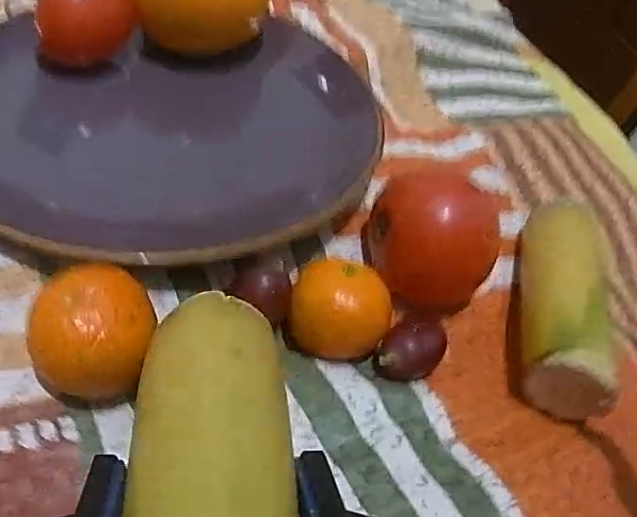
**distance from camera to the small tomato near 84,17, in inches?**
9.1 in

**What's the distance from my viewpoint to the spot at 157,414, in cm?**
11.1 cm

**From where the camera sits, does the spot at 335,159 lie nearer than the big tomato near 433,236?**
No

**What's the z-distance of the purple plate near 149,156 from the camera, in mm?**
221 mm

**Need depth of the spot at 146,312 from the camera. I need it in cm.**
15.5 cm

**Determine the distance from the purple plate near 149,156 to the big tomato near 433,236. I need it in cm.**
11.3 cm

